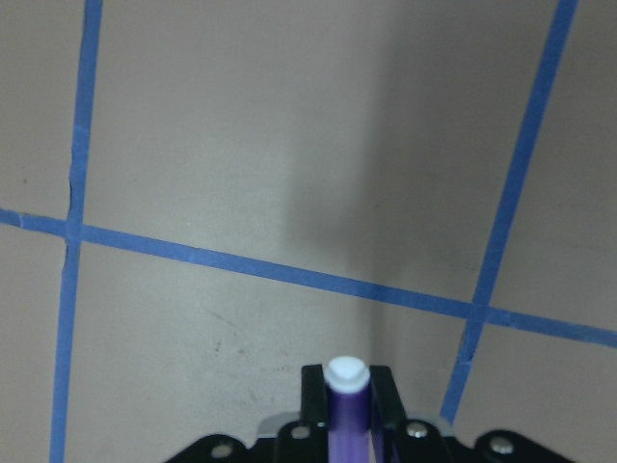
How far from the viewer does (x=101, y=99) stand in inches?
9.76

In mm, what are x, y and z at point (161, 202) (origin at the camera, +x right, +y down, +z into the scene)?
(-86, -18, 258)

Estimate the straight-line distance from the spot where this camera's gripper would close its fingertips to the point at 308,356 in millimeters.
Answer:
115

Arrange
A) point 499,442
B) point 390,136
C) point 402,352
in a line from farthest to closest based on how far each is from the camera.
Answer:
point 402,352, point 390,136, point 499,442

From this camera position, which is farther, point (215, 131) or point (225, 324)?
point (225, 324)

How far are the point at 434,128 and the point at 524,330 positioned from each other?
13.0 centimetres

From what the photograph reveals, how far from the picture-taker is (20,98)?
0.821 feet

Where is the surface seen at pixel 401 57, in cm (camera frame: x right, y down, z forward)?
(4.7, -9.2, 23.5)

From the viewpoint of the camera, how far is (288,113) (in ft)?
0.80

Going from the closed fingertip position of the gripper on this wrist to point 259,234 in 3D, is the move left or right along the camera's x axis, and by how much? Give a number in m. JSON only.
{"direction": "left", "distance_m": 0.042}

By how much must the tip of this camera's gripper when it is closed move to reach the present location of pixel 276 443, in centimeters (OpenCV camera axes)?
(-2.1, -0.7, -5.3)

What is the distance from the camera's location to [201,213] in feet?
0.85

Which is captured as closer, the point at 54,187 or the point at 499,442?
the point at 499,442

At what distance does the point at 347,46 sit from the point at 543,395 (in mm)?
234

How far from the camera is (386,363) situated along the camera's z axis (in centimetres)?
27.1

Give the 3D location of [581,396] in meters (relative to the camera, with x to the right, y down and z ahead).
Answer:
(0.164, 0.099, 0.270)

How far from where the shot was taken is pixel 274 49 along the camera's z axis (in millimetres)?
238

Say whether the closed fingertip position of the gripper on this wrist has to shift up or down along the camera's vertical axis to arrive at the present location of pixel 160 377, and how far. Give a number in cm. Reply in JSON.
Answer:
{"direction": "down", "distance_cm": 3.3}

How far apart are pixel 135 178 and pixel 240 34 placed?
0.10m

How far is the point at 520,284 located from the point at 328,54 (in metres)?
0.17

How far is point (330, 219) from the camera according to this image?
25.5 centimetres

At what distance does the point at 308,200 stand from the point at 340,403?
13.9 centimetres

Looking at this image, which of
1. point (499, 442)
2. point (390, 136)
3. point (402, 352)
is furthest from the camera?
point (402, 352)

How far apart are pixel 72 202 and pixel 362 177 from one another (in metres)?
0.17

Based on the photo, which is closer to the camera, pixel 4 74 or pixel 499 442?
pixel 499 442

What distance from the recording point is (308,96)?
242 millimetres

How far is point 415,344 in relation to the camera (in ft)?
0.88
